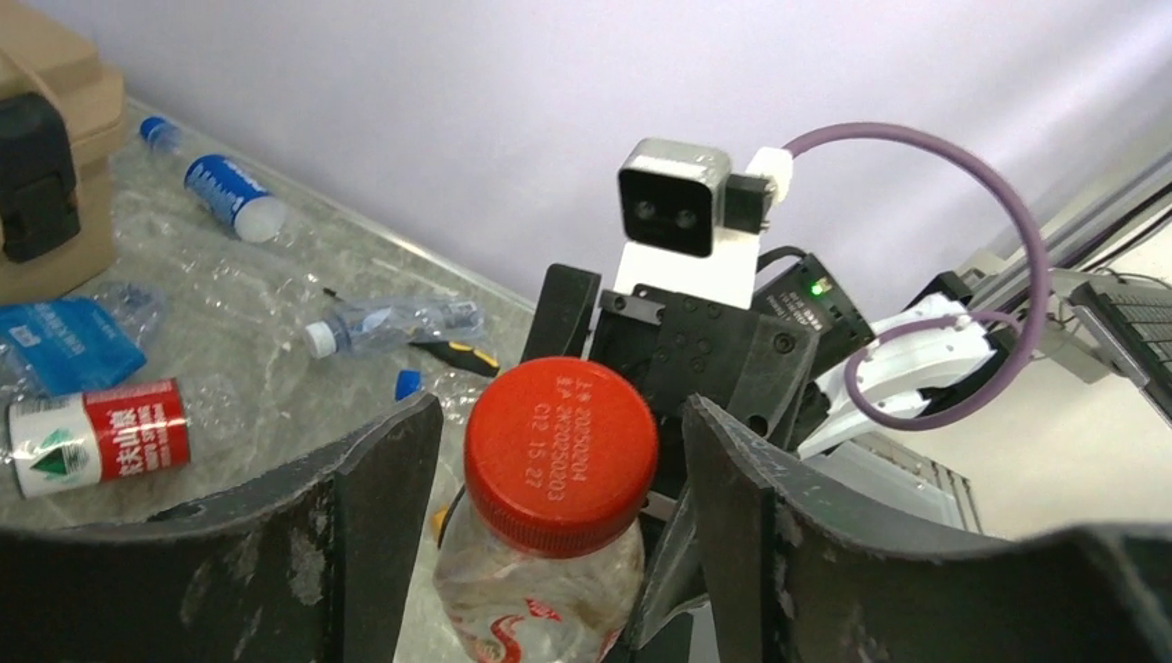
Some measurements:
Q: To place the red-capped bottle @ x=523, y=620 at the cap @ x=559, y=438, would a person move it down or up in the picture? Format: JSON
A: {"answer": "up"}
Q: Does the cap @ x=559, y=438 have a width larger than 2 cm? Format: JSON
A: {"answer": true}
